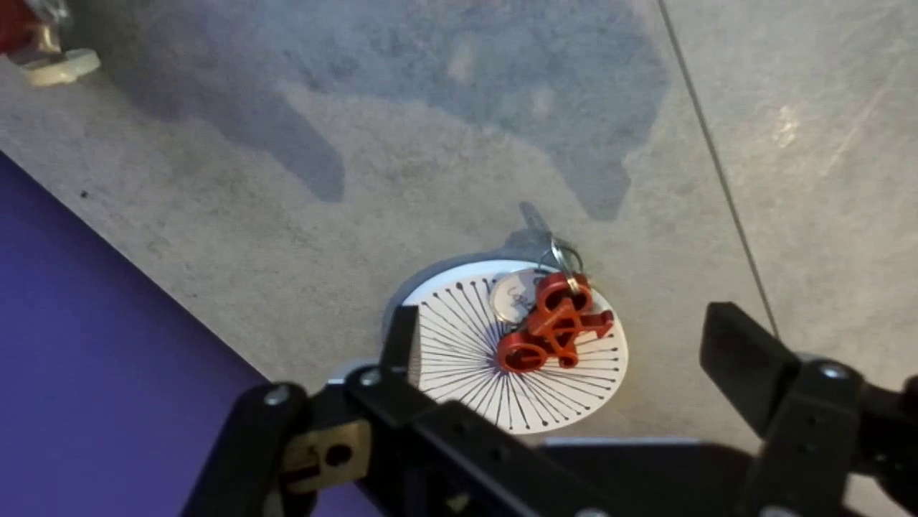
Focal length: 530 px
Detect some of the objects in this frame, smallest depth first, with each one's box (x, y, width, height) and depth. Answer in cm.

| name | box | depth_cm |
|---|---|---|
| silver coin | [490, 269, 56, 56] | 20.5 |
| white round coaster | [403, 260, 225, 174] | 21.9 |

